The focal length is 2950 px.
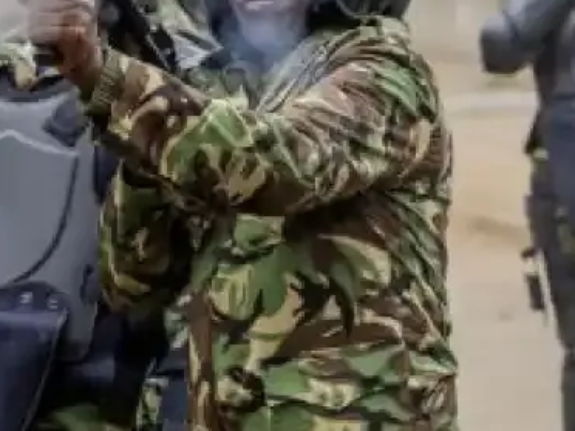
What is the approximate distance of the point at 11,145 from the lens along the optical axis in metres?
4.66

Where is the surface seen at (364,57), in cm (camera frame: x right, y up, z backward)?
(11, 22, -405)

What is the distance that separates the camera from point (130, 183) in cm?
418

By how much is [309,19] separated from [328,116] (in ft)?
1.01

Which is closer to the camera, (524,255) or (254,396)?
(254,396)

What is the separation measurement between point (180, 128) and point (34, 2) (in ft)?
0.79

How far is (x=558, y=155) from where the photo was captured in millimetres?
7611

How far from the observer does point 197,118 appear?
146 inches

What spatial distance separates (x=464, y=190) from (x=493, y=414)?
11.2 meters

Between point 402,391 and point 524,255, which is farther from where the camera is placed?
point 524,255

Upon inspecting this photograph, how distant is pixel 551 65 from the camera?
25.0 feet

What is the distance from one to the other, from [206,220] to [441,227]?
335mm

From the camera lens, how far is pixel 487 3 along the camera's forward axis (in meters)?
8.20

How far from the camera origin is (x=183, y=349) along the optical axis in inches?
178

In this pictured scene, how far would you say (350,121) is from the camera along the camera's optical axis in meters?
3.89

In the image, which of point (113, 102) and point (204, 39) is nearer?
point (113, 102)

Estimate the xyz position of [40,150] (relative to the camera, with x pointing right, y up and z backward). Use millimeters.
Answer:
(-388, 102, -4644)

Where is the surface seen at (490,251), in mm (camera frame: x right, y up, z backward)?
(1277, -223, -18498)

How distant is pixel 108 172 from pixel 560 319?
131 inches

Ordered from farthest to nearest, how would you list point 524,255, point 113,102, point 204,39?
point 524,255 → point 204,39 → point 113,102

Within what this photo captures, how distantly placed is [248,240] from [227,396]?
0.71 feet

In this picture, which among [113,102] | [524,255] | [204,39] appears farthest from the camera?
[524,255]

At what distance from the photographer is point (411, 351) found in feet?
13.4
